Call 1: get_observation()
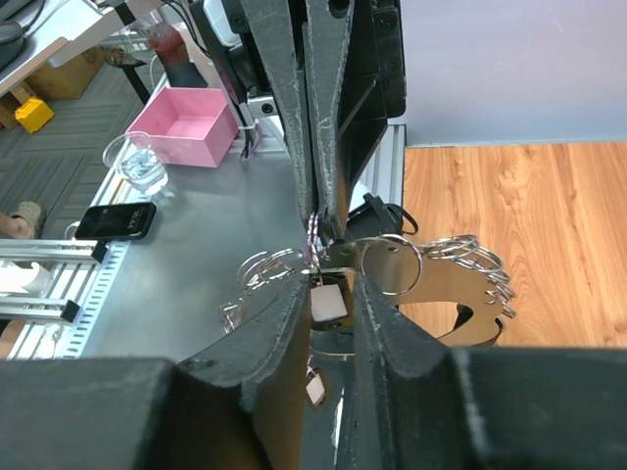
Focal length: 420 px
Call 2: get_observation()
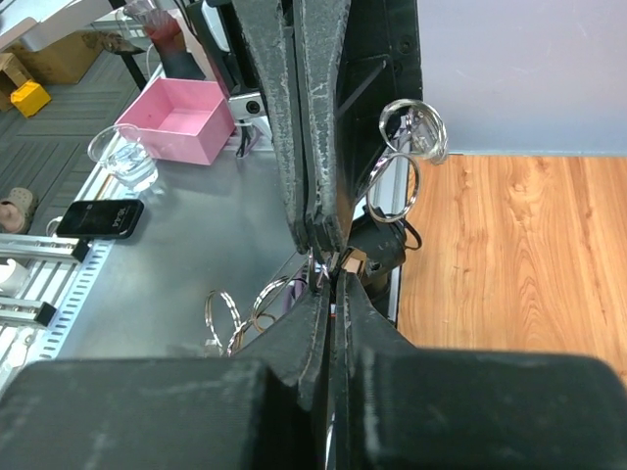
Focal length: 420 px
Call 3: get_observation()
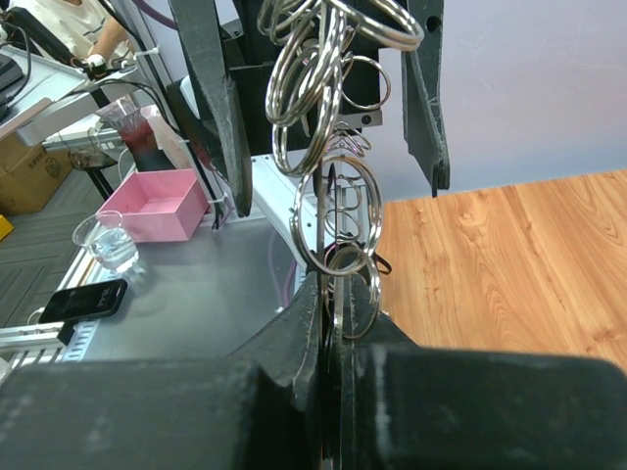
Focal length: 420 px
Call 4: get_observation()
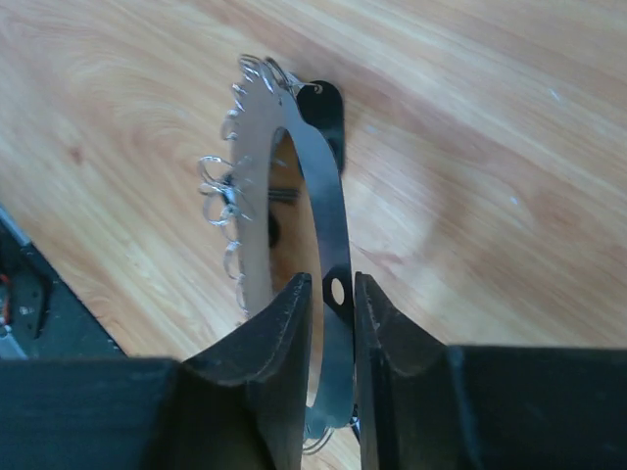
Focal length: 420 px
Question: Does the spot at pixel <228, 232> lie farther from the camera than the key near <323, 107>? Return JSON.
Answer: {"result": true}

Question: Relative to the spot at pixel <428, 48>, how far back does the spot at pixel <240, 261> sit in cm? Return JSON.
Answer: {"result_cm": 7.3}

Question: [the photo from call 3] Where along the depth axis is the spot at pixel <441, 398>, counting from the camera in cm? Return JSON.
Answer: {"result_cm": 3.2}

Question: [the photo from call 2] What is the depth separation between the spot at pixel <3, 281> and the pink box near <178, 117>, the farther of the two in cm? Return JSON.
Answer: {"result_cm": 17.0}

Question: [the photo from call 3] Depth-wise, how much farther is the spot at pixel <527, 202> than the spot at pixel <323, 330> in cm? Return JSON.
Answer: {"result_cm": 61.7}

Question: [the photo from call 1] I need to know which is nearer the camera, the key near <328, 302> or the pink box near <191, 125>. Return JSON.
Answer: {"result": "key"}

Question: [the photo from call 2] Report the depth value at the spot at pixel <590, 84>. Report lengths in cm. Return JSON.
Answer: {"result_cm": 58.9}

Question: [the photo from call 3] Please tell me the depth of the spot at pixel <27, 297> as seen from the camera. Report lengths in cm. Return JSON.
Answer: {"result_cm": 211.4}

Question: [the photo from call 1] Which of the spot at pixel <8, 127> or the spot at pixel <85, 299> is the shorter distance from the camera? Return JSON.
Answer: {"result": "spot at pixel <85, 299>"}

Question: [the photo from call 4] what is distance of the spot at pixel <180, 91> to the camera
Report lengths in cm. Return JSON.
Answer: {"result_cm": 25.3}

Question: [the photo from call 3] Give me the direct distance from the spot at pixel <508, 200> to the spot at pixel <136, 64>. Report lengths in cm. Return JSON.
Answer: {"result_cm": 65.8}

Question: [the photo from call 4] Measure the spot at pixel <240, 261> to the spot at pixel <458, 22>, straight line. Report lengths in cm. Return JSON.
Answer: {"result_cm": 16.0}

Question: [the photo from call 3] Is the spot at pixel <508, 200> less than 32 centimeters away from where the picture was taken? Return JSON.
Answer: {"result": false}

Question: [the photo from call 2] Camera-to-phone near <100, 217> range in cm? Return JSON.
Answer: {"result_cm": 72.5}

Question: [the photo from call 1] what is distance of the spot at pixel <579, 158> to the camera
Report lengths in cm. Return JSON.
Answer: {"result_cm": 65.5}

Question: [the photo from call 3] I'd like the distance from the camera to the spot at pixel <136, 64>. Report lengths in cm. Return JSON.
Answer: {"result_cm": 66.6}

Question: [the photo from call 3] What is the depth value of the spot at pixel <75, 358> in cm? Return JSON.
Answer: {"result_cm": 67.5}

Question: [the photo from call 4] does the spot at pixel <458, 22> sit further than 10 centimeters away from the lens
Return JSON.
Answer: {"result": true}

